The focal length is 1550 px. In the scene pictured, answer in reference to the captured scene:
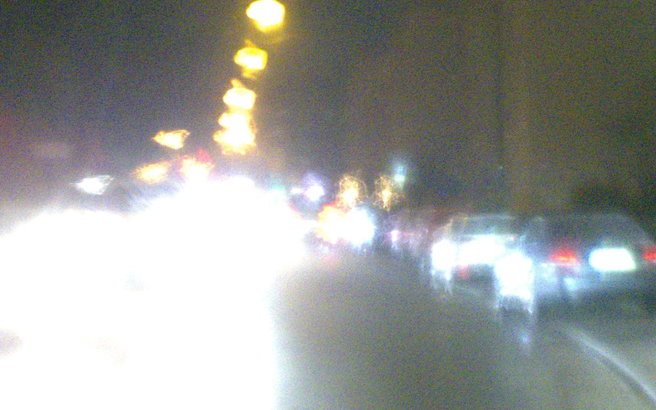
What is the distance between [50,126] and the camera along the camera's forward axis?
45192 mm

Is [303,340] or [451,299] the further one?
[451,299]

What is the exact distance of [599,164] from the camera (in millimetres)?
67855

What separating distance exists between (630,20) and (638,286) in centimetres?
4838

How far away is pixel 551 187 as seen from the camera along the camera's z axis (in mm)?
67911

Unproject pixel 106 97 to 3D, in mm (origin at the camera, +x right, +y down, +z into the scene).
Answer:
(-7118, -3421, 50213)

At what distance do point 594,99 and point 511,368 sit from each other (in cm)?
5358

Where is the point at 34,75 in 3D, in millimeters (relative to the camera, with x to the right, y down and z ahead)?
(-8966, -3917, 47814)

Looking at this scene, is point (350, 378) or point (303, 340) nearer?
point (350, 378)

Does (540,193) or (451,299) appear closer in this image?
(451,299)

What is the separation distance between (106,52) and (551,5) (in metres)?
24.2

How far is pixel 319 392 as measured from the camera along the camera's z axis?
1274 cm

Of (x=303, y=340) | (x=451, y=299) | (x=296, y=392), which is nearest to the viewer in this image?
(x=296, y=392)

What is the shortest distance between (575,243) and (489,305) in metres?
11.2

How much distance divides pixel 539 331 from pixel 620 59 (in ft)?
159

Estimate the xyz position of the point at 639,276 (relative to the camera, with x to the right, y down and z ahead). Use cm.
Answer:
(427, 97, 2117)

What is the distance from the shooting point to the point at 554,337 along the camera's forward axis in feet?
69.4

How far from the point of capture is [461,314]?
32277mm

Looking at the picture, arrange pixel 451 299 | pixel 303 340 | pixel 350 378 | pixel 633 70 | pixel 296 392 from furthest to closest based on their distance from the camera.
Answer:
pixel 633 70
pixel 451 299
pixel 303 340
pixel 350 378
pixel 296 392

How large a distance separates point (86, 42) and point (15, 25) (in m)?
2.61

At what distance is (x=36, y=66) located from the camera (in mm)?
50587

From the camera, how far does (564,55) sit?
6787cm

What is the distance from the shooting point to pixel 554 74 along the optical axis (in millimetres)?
67968
